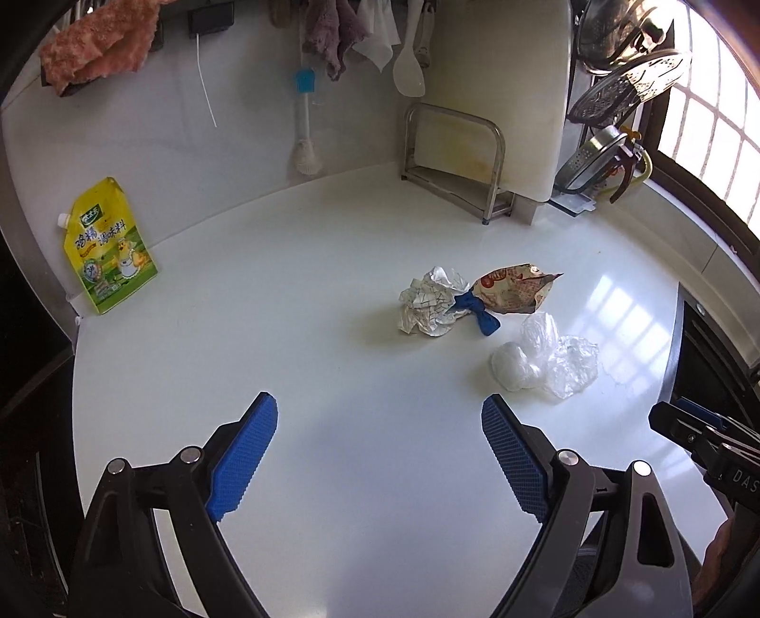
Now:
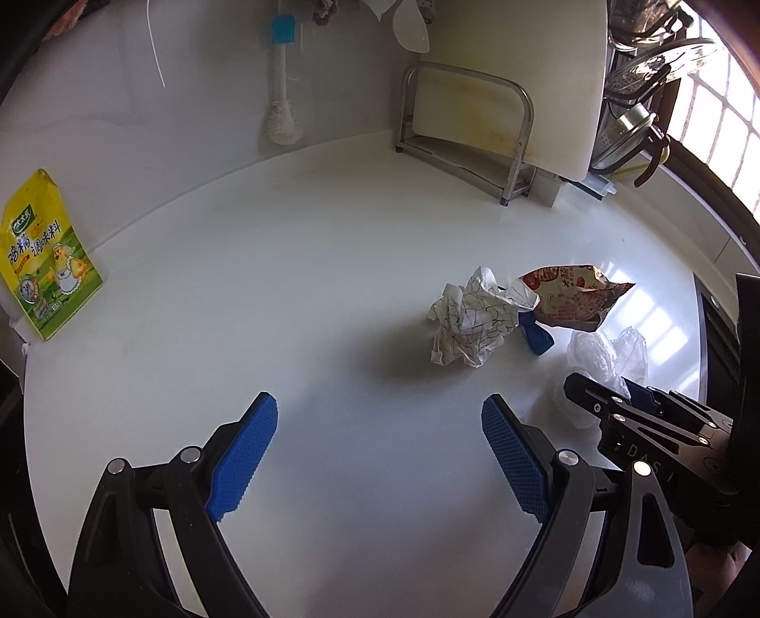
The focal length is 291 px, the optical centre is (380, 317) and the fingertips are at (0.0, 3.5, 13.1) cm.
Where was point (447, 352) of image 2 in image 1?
[407, 322]
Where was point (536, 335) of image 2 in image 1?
[486, 320]
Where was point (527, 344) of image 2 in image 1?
[479, 327]
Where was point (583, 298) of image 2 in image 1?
[522, 287]
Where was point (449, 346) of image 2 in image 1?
[409, 318]
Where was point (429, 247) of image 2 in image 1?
[414, 257]
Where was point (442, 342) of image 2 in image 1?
[405, 315]
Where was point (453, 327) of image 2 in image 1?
[410, 304]
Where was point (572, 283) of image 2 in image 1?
[513, 280]
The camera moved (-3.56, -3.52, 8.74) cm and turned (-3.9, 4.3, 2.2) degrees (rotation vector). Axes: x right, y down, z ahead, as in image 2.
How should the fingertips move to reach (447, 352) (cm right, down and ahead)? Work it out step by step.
In image 1: (407, 322)
Lens distortion: small
Without the rotation = (407, 322) rotated by (3.9, -4.3, -2.2) degrees = (385, 302)
Parallax in x = 385 - 447 = -62 px
Pixels from centre = 385 - 380 = 5 px
Depth = (focal length × move right - pixels from centre × move ahead) / parallax = (291 × (-3.56) - 5 × 8.74) / (-62) = (-1035.96 - 43.7) / (-62) = -1079.66 / (-62) = 17.4 cm
Right of the camera = (x - centre x) × depth / focal length = (447 - 380) × 17.4 / 291 = 4.0 cm
Down from the camera = (y - centre y) × depth / focal length = (352 - 317) × 17.4 / 291 = 2.1 cm
Offset = (right, down, depth) - fingertips = (4.0, 2.1, 17.4) - (0.0, 3.5, 13.1) = (4.0, -1.4, 4.3) cm
Between the fingers? no
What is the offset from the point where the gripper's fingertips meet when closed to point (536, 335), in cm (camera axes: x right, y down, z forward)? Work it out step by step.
In image 1: (486, 320)
Lens distortion: too large to triangulate
Depth by eye ≈ 20.2 cm
Right of the camera ≈ 12.1 cm
Down from the camera ≈ 1.4 cm
Offset = (right, down, depth) - fingertips = (12.1, 1.4, 20.2) - (0.0, 3.5, 13.1) = (12.1, -2.1, 7.1) cm
Between the fingers? no
